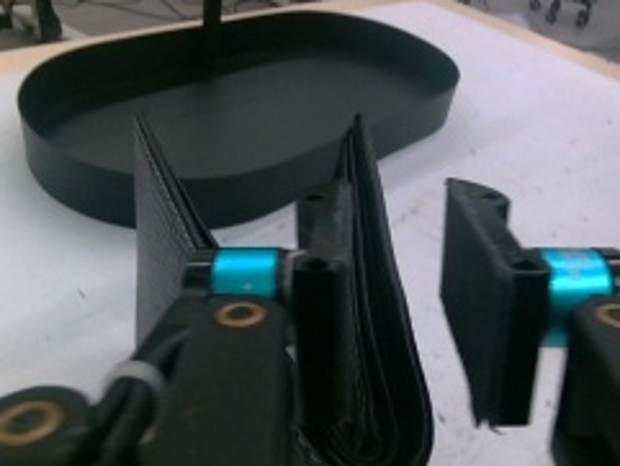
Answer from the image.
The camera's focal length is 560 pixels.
sensor-to-spot at pixel (502, 160) distance (centimetres): 36.1
the spot at pixel (441, 428) observed depth (centimetres): 19.9
camera proximity the spot at pixel (255, 148) vs the spot at pixel (212, 374): spot at pixel (212, 374)
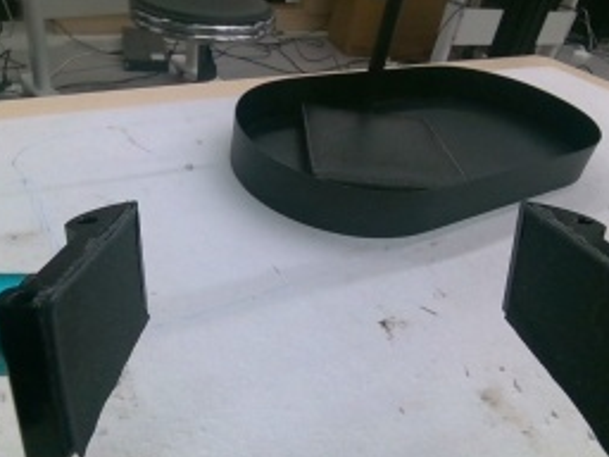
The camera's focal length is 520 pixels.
sensor-to-spot at pixel (151, 322) distance (centimetres): 21.4
the spot at pixel (496, 365) observed depth (centimetres): 22.7
camera proximity the spot at pixel (441, 193) vs the spot at pixel (603, 60): spot at pixel (441, 193)
